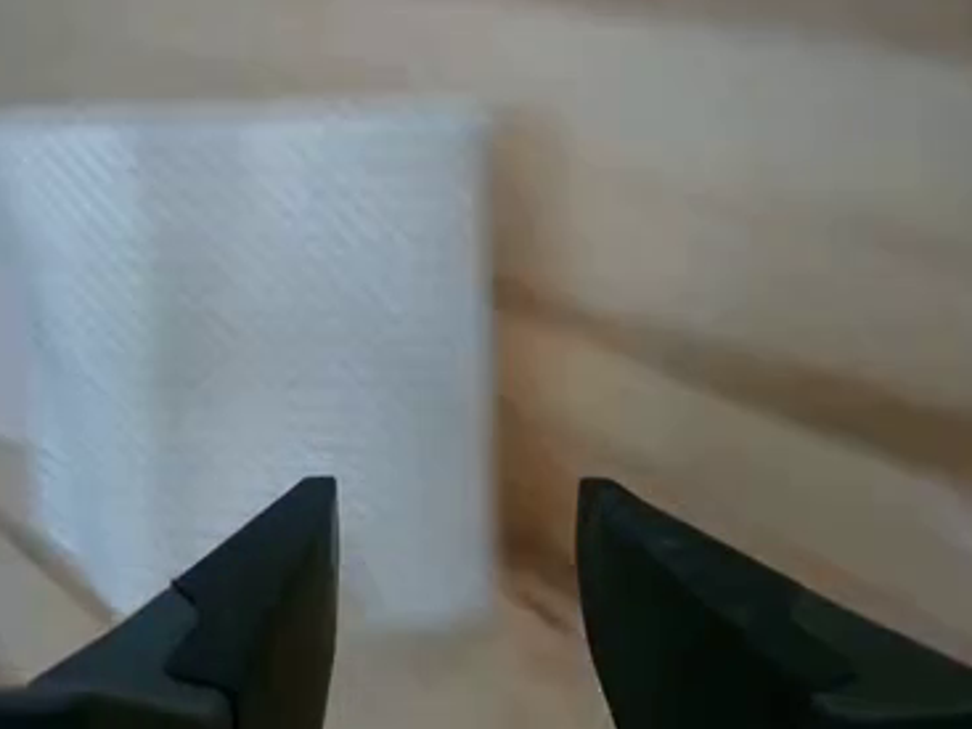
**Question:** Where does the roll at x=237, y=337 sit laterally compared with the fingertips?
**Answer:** left 3 cm

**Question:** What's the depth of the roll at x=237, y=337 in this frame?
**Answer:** ~14 cm

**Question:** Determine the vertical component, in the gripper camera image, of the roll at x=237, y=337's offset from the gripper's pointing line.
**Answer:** up 1 cm

